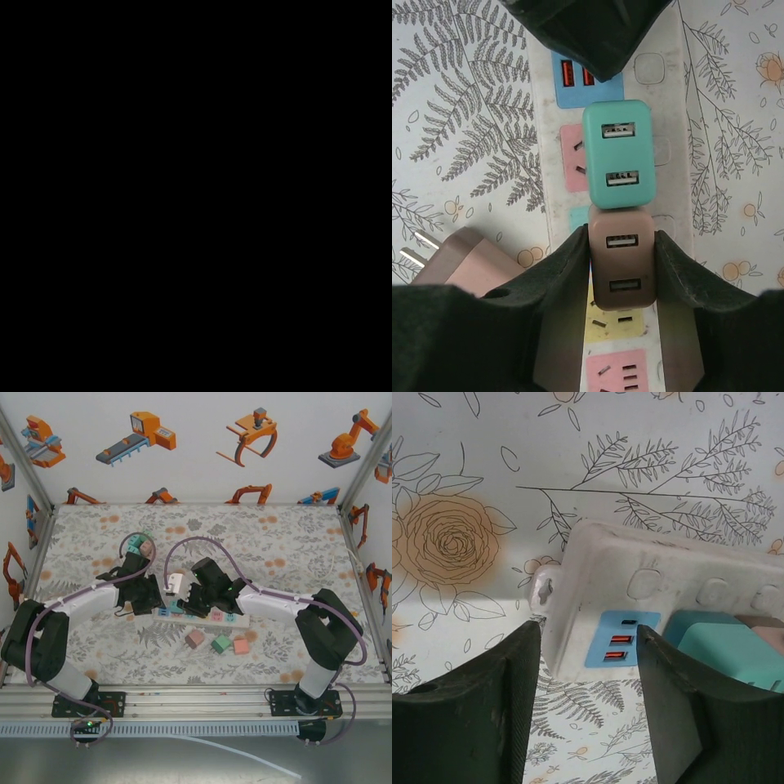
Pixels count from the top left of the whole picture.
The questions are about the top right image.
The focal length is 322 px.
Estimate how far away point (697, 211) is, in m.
0.21
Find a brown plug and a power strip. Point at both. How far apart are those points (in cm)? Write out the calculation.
Brown plug: at (621, 253), depth ≈ 12.5 cm
Power strip: at (673, 105), depth ≈ 16.6 cm
Offset across the image ≈ 7.4 cm
Depth offset = 16.6 − 12.5 = 4.1 cm
Straight-line distance = √(offset across the image² + depth offset²) = √(7.4² + 4.1²) = 8.5 cm
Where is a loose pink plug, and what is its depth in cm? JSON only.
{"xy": [469, 265], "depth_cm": 16.6}
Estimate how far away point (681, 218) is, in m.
0.17
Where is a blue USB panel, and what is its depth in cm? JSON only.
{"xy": [571, 78], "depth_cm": 15.7}
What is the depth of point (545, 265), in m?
0.10
